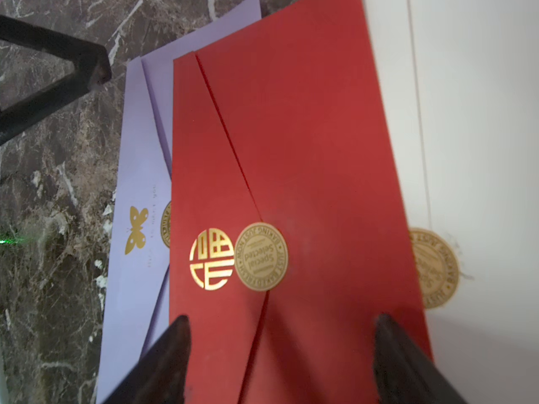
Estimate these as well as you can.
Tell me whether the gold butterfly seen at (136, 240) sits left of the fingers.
yes
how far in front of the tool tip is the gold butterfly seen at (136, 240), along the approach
6.5 centimeters
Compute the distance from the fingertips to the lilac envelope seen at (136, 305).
9.9 centimeters
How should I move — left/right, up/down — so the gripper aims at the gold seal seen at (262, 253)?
left: 0.8 centimeters, up: 0.4 centimeters
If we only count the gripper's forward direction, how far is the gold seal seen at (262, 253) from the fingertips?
3.1 centimeters
